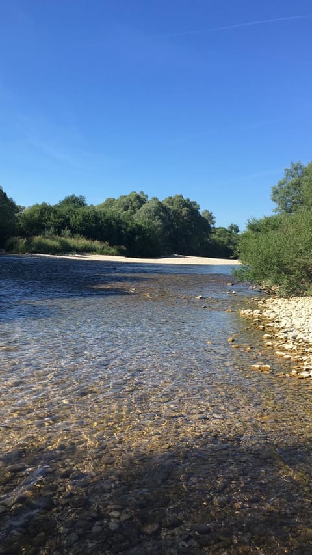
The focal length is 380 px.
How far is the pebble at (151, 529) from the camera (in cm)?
312.9
